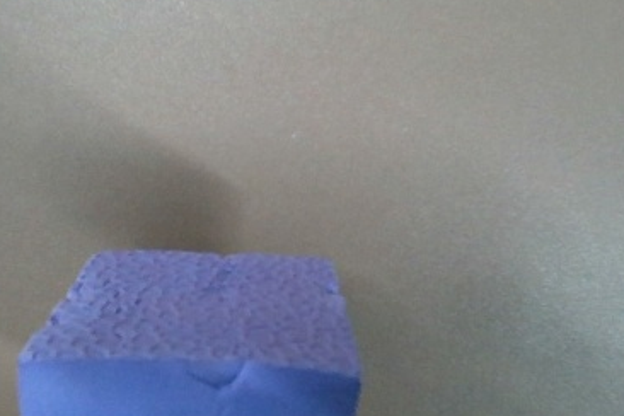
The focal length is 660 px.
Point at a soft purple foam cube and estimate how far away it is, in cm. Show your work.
Pixel: (190, 379)
Opposite edges: (23, 412), (355, 412)
Apparent size = 355 − 23 = 332 px
Physical size ≈ 5.8 cm
Distance from the camera = focal length × physical size ÷ apparent size = 660 × 5.8 ÷ 332 = 11.5 cm
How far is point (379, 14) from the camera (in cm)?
20.0
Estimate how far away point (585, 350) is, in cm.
21.5
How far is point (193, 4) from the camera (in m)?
0.199
